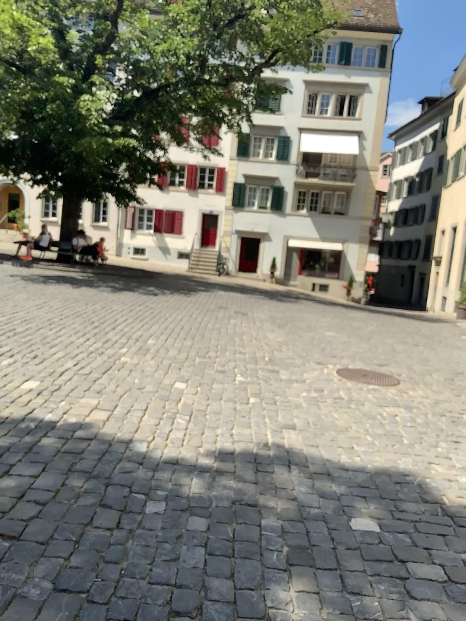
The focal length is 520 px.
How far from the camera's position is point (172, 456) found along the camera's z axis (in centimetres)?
360

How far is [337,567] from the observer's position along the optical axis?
8.38 ft

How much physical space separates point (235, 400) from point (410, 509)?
2038 mm

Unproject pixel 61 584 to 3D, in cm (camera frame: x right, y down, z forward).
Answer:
(-73, 116, 221)

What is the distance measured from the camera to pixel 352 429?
447 centimetres

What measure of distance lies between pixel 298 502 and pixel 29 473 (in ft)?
5.31

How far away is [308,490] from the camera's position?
332 centimetres

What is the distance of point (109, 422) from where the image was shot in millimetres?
4055

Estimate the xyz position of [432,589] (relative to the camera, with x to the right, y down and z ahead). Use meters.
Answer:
(0.93, 1.32, 2.45)

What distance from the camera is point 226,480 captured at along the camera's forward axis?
3328mm

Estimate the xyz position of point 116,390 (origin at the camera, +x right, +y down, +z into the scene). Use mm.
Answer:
(-1075, 749, 4793)

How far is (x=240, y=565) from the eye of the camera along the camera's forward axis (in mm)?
2477

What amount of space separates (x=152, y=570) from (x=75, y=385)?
266 centimetres

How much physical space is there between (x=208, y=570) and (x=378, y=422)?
2.69 meters

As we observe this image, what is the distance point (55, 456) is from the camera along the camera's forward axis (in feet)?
11.1

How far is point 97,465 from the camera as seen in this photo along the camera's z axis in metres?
3.31
